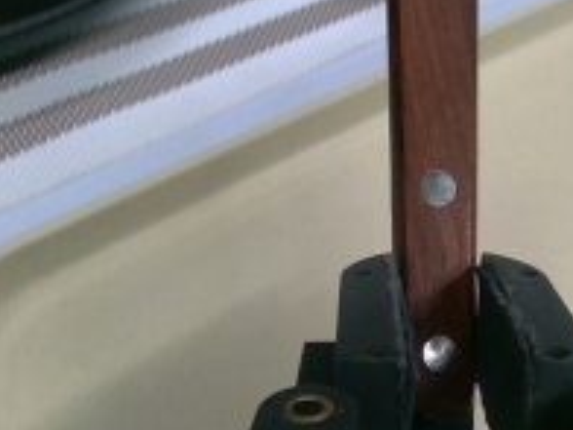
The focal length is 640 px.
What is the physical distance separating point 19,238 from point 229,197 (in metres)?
0.05

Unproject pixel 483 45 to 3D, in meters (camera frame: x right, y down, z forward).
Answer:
(0.070, -0.060, 0.224)

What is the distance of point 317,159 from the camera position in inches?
7.71

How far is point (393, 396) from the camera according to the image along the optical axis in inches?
2.84

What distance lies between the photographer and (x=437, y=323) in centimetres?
9.3

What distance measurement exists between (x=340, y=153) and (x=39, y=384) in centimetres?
10.4

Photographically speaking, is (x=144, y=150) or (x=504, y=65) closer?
(x=144, y=150)

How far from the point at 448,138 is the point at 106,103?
0.14 metres

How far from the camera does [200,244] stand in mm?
177

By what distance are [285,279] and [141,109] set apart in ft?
0.23

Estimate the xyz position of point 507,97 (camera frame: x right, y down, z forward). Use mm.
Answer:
(78, -41, 219)

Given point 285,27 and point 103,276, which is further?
point 285,27

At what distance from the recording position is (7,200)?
0.18m

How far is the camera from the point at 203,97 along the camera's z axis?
20.9cm

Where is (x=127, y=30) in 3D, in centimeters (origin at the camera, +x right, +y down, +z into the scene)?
(-5.0, -5.9, 22.0)

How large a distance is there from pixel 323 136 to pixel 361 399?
0.439 feet

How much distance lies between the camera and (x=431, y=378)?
0.298ft

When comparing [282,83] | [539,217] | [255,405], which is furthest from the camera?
[282,83]

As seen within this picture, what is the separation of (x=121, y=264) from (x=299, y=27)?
10.9 cm

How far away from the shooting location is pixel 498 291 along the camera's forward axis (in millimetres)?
87

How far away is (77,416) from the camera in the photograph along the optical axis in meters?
0.15

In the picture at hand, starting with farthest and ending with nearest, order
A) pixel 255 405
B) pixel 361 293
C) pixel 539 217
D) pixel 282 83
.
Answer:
pixel 282 83 → pixel 539 217 → pixel 255 405 → pixel 361 293

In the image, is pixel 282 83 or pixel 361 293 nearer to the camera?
pixel 361 293
